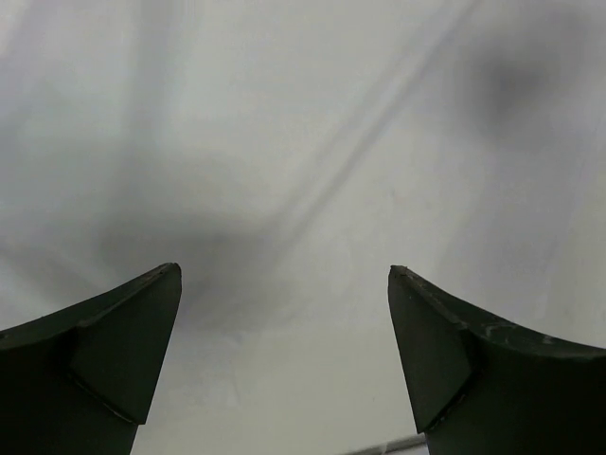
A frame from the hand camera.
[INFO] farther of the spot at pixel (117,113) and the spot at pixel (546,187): the spot at pixel (546,187)
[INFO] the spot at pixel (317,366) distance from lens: 334 mm
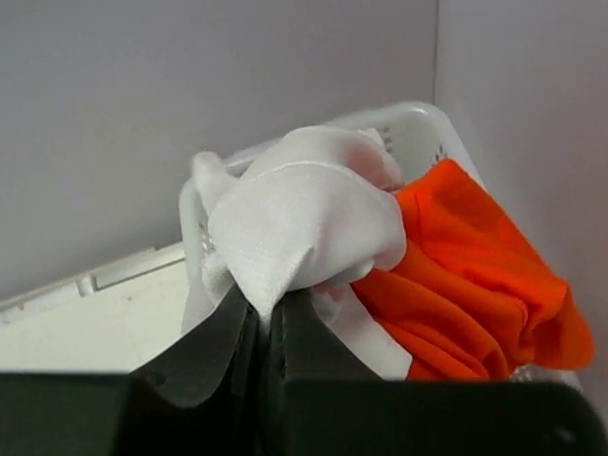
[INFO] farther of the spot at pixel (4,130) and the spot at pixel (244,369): the spot at pixel (4,130)
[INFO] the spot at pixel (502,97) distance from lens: 375 mm
